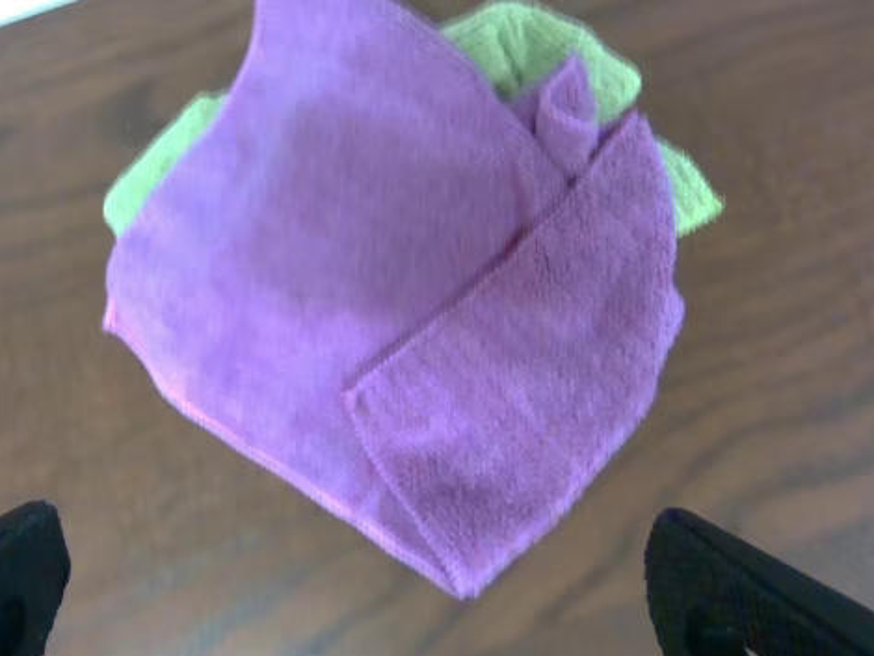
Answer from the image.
To grasp the purple cloth located at (393, 318), the jaws have to slide right.
Aiming the tool tip at the green cloth located at (523, 45) without moving forward requires 70 mm right and 76 mm up.
Projected onto the approach axis, the distance from the fingertips to the green cloth located at (523, 45) comes to 202 mm.
Counting only the direction the gripper points, the purple cloth located at (393, 318) is ahead of the jaw tips by 153 mm.
